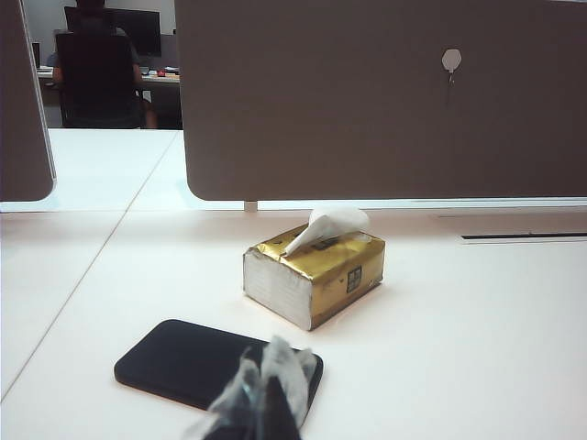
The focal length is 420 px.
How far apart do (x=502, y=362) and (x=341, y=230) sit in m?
0.201

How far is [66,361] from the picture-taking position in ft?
1.176

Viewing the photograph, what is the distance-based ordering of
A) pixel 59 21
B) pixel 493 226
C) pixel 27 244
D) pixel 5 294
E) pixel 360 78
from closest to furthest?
pixel 5 294 < pixel 27 244 < pixel 360 78 < pixel 493 226 < pixel 59 21

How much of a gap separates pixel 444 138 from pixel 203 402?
1.851 feet

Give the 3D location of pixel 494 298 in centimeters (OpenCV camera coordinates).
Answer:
(22.3, 8.9, 48.2)

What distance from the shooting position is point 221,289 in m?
0.476

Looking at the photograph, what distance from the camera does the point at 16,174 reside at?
0.620 meters

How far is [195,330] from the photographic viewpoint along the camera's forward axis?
15.30 inches

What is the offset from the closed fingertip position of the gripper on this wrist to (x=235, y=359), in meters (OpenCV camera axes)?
(-0.047, 0.080, 0.258)

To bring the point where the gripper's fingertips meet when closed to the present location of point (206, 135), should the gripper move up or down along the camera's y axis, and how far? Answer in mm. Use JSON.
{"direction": "up", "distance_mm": 169}

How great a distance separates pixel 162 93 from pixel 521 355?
2.961 metres

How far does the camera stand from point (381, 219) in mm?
696

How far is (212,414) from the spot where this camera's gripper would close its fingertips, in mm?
246

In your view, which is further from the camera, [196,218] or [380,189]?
[380,189]

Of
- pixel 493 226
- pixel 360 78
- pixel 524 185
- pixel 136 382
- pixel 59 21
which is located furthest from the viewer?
pixel 59 21

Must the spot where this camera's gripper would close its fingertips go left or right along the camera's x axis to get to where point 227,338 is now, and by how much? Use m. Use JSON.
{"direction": "left", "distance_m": 0.057}

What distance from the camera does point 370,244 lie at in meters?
0.469

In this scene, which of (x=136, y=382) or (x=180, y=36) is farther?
(x=180, y=36)

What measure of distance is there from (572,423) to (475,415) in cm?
7.4

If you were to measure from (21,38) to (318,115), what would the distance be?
419 millimetres

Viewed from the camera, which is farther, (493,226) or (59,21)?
(59,21)

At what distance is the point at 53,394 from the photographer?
12.75 inches

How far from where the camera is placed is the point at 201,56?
59.3cm

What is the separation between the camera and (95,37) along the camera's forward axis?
2.680m

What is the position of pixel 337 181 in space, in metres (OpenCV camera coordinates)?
(0.060, -0.067, 0.699)

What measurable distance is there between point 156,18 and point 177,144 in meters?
2.717

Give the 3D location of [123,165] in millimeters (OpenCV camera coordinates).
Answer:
(-401, -126, 942)
